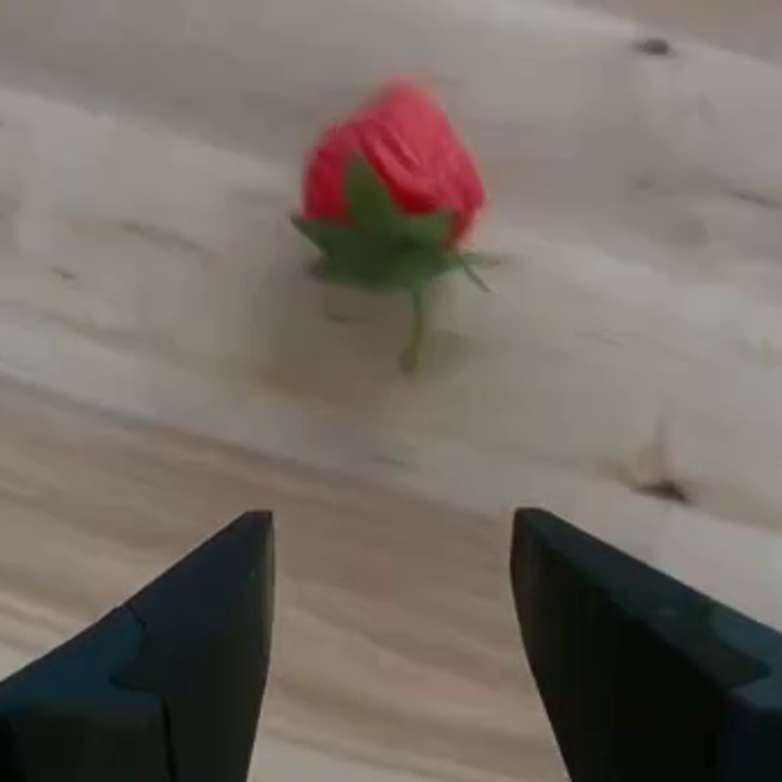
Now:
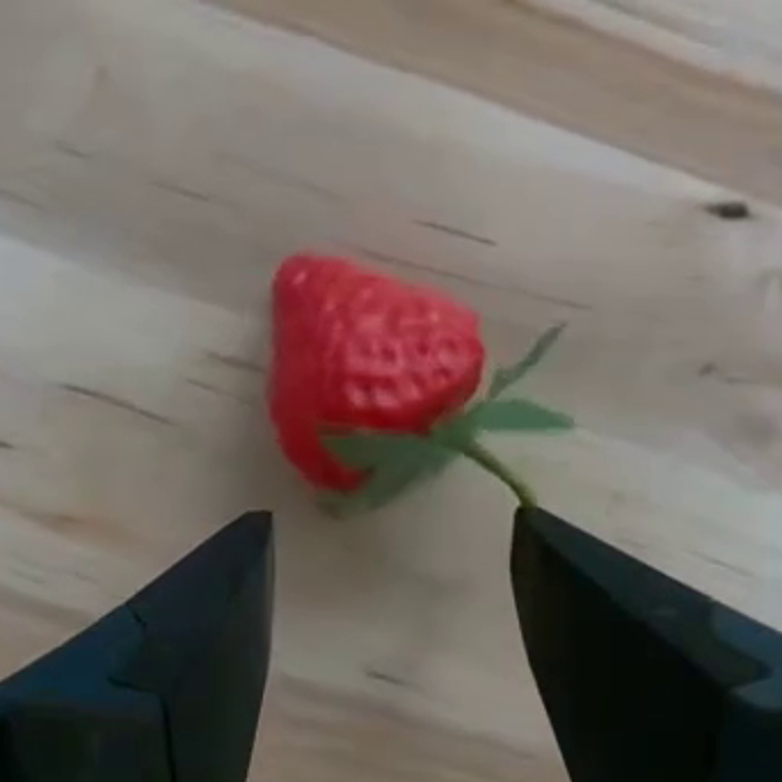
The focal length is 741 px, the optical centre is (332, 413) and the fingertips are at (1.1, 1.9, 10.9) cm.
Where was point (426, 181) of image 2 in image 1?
[410, 40]
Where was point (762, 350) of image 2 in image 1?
[688, 166]
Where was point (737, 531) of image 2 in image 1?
[679, 320]
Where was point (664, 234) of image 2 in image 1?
[601, 72]
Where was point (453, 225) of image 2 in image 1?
[433, 75]
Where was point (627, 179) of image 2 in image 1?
[568, 27]
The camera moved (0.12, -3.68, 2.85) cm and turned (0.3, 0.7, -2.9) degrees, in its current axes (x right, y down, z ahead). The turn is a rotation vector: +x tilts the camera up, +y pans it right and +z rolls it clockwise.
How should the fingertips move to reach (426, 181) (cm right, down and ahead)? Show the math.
Same point in image 1: (410, 40)
Lens distortion: small
Corrected for the turn = (410, 40) rotated by (-0.3, -0.7, 2.9) degrees = (419, 50)
Parallax in y = 50 − 181 = -131 px
Pixels from centre = 50 − 413 = -363 px
Depth = (focal length × move down − pixels from centre × move ahead) ÷ parallax = (741 × (-3.68) − (-363) × 2.85) ÷ (-131) = (-2726.88 − (-1034.55)) ÷ (-131) = -1692.33 ÷ (-131) = 12.9 cm
Right of the camera = (x − centre x) × depth ÷ focal length = (426 − 332) × 12.9 ÷ 741 = 1.6 cm
Down from the camera = (y − centre y) × depth ÷ focal length = (181 − 413) × 12.9 ÷ 741 = -4.0 cm
Offset = (right, down, depth) − fingertips = (1.6, -4.0, 12.9) − (1.1, 1.9, 10.9) = (0.5, -5.9, 2.0) cm
Is that point where the fingertips would close? no
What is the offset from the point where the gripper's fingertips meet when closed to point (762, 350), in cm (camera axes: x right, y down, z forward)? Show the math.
Same point in image 1: (688, 166)
Lens distortion: small
Corrected for the turn = (688, 166) rotated by (-0.3, -0.7, 2.9) degrees = (688, 190)
Parallax in y = 190 − 350 = -160 px
Pixels from centre = 190 − 413 = -223 px
Depth = (focal length × move down − pixels from centre × move ahead) ÷ parallax = (741 × (-3.68) − (-223) × 2.85) ÷ (-160) = (-2726.88 − (-635.55)) ÷ (-160) = -2091.33 ÷ (-160) = 13.1 cm
Right of the camera = (x − centre x) × depth ÷ focal length = (762 − 332) × 13.1 ÷ 741 = 7.6 cm
Down from the camera = (y − centre y) × depth ÷ focal length = (350 − 413) × 13.1 ÷ 741 = -1.1 cm
Offset = (right, down, depth) − fingertips = (7.6, -1.1, 13.1) − (1.1, 1.9, 10.9) = (6.5, -3.0, 2.2) cm
Is that point where the fingertips would close? no
